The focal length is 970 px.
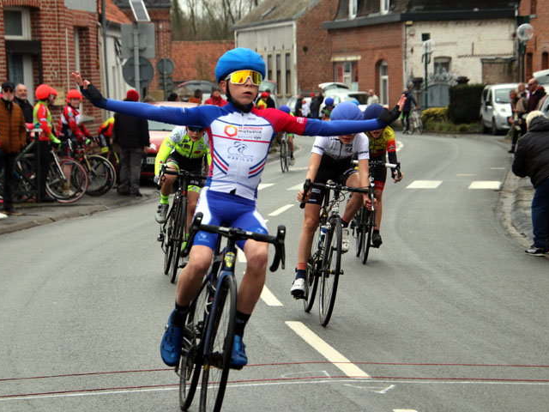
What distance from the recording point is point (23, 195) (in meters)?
17.6

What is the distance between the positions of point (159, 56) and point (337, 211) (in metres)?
45.6

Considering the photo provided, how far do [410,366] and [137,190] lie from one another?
1352 cm

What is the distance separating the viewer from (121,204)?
61.0ft

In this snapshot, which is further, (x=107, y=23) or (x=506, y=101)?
(x=506, y=101)

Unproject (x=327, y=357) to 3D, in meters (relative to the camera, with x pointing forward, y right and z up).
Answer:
(6.87, 0.37, -1.08)

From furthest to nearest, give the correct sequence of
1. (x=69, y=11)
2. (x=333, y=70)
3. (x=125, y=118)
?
(x=333, y=70), (x=69, y=11), (x=125, y=118)

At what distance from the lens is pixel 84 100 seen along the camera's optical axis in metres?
26.5

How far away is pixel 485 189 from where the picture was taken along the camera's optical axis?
20407 mm

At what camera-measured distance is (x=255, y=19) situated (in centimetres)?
7768

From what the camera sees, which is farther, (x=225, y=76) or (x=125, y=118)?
(x=125, y=118)

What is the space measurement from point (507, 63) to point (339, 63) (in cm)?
1447

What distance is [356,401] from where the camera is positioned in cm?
574

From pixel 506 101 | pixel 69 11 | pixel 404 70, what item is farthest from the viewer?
pixel 404 70

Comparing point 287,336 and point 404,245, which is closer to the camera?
point 287,336

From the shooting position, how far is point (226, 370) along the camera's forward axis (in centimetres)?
482

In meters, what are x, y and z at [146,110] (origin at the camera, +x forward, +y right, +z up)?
(5.45, -0.72, 0.54)

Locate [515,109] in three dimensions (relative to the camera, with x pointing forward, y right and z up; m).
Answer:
(27.77, 6.91, 2.77)

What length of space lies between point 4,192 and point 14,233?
6.29 feet

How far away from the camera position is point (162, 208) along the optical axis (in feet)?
34.3

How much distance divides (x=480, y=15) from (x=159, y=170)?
4737 cm

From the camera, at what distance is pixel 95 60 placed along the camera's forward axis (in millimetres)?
27872

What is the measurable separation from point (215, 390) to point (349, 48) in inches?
2264
